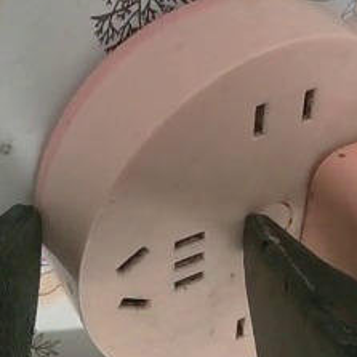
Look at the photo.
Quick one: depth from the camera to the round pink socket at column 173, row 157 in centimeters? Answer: 12.7 centimetres.
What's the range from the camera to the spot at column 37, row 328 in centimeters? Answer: 17.5 centimetres.
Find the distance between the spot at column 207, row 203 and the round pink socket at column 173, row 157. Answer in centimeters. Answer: 1.7 centimetres.
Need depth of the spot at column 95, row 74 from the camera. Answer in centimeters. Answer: 14.0 centimetres.
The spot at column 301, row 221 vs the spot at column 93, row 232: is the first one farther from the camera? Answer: Yes.
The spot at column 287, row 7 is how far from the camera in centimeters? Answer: 14.3 centimetres.
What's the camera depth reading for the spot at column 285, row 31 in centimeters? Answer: 13.0 centimetres.
